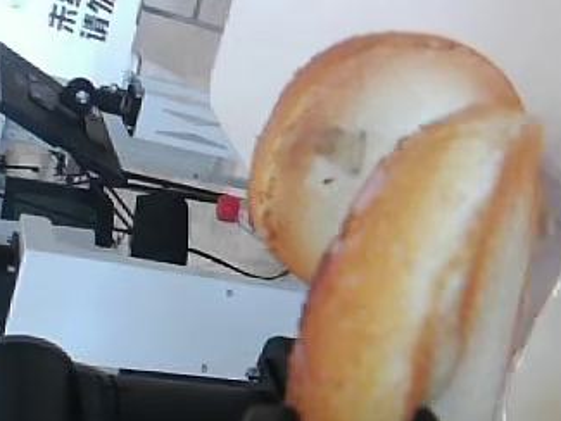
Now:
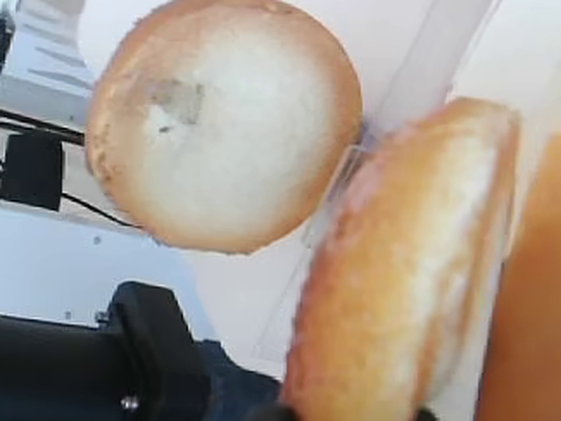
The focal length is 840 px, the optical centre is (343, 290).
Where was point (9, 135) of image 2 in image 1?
[137, 196]
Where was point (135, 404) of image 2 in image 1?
out of view
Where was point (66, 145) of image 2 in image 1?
[191, 202]
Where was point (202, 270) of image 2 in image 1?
hidden
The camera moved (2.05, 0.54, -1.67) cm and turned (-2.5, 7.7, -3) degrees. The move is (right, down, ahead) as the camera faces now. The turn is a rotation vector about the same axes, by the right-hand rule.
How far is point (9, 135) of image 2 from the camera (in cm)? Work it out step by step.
Match in image 1: (137, 196)
Lens distortion: small
Without the rotation = (137, 196) rotated by (2.5, -7.7, 3) degrees = (17, 139)
Parallax in x = 17 - 9 = 8 px, too small to triangulate
Depth by eye ~ 249.4 cm
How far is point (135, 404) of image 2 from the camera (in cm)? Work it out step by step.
Match in image 1: out of view, so can't triangulate
Depth by eye ~ 43.4 cm
